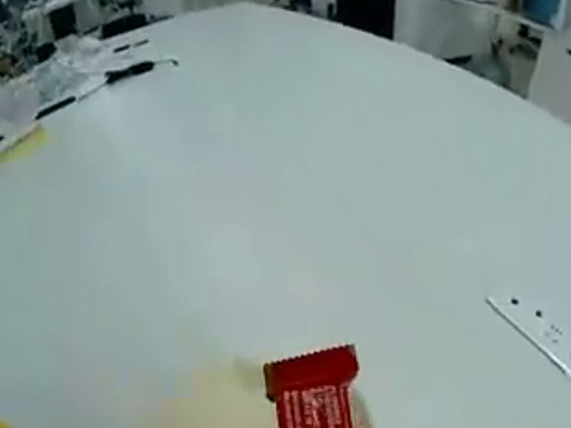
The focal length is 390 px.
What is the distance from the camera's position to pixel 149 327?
0.395 meters

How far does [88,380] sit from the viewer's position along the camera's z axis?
1.134ft

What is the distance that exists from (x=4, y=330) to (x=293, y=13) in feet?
4.635

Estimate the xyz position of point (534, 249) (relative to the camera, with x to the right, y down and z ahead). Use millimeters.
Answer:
(328, 36, 456)

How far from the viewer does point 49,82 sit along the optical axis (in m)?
0.961

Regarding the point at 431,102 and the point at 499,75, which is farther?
the point at 499,75

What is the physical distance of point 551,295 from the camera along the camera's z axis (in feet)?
1.307

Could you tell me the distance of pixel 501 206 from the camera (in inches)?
20.53

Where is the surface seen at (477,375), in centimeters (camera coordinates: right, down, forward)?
(18.6, 15.2, 33.3)

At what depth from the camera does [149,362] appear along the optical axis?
1.189 feet

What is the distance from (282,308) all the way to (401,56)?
861mm

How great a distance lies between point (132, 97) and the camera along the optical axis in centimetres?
86.2

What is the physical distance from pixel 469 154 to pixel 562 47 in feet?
5.758

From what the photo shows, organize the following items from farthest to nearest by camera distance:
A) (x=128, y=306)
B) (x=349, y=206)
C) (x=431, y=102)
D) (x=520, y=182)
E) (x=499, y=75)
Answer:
(x=499, y=75), (x=431, y=102), (x=520, y=182), (x=349, y=206), (x=128, y=306)

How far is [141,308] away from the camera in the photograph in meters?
0.412

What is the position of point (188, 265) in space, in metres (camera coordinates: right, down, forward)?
(-0.114, 0.058, 0.457)

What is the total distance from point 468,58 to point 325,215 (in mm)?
2945

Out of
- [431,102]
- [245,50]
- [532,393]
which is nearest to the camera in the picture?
[532,393]

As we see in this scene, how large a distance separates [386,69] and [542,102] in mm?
1580

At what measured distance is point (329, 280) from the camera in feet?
1.417

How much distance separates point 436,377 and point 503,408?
75 mm

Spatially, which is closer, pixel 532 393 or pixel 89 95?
pixel 532 393

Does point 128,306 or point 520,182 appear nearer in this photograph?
point 128,306
